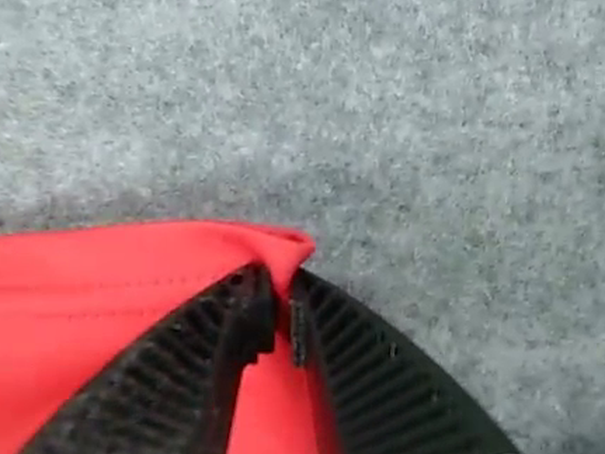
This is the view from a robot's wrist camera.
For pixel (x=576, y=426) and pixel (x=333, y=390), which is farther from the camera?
pixel (x=576, y=426)
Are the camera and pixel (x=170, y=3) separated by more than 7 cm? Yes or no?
yes
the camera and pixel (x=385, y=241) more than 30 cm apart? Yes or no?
no
